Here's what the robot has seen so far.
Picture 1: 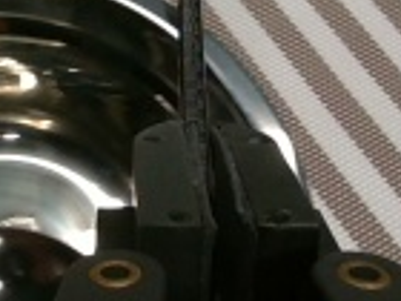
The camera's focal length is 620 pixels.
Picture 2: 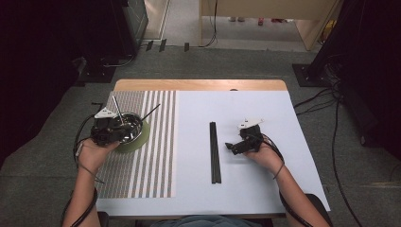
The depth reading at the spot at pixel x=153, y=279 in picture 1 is 69 millimetres.
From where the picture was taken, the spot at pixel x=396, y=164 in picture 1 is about 207 millimetres away.
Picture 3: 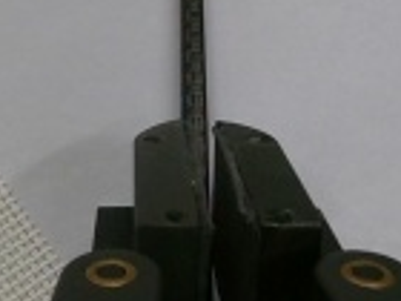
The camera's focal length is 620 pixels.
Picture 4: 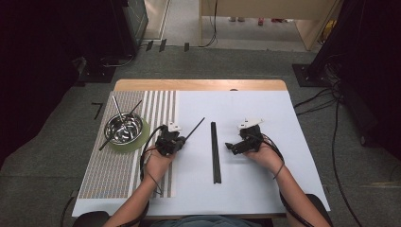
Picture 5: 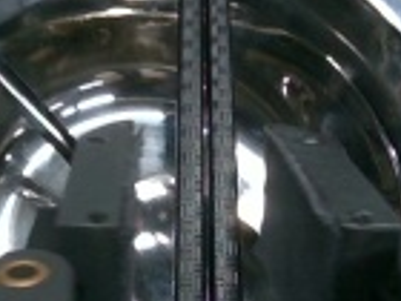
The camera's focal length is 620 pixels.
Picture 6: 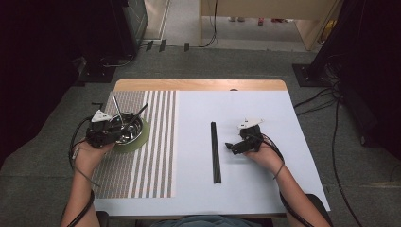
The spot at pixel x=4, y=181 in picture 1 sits 170 millimetres from the camera.
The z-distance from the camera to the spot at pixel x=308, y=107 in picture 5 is 157 millimetres.
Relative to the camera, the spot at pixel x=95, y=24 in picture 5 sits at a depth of 155 millimetres.
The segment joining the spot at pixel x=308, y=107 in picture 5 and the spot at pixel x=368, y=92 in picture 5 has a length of 17 millimetres.
